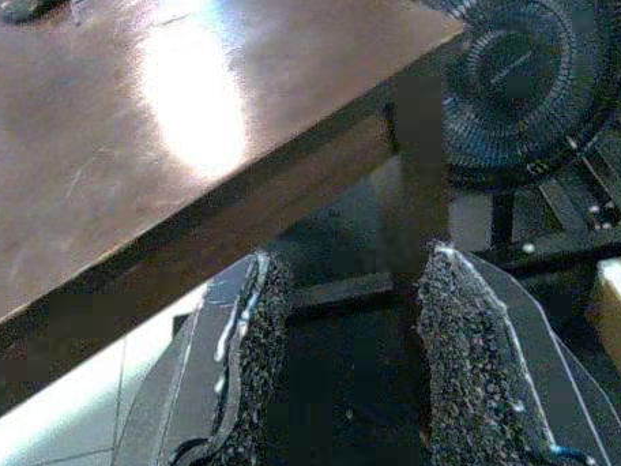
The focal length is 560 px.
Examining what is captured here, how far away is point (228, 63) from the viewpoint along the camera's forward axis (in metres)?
0.383

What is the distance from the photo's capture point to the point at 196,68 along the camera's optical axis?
0.388 meters

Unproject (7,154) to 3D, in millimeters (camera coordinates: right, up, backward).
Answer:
(-207, 53, -374)

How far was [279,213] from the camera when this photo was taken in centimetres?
35.5

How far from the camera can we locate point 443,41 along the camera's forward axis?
1.110 feet

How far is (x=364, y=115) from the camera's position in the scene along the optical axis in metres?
0.332

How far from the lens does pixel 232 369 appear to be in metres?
0.076

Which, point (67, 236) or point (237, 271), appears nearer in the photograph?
point (237, 271)

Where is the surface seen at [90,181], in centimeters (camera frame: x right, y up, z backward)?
(-13.0, 3.0, -32.8)

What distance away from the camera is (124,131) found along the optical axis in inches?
14.05

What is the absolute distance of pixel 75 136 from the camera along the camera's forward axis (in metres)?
0.368

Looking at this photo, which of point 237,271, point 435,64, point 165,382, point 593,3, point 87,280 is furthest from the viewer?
point 593,3

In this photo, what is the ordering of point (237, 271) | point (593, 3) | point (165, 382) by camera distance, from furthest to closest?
point (593, 3) → point (237, 271) → point (165, 382)

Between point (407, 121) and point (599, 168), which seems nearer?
point (407, 121)

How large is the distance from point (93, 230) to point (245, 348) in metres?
0.243

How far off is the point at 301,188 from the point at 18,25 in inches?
14.42

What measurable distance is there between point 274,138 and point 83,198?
116mm

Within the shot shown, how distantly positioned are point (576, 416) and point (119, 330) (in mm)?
304

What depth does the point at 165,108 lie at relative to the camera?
36.4 centimetres

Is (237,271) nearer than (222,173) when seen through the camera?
Yes

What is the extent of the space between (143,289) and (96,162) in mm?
85

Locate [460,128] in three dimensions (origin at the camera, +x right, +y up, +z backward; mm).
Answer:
(200, 138, -742)

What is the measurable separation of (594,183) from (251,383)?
104.1cm
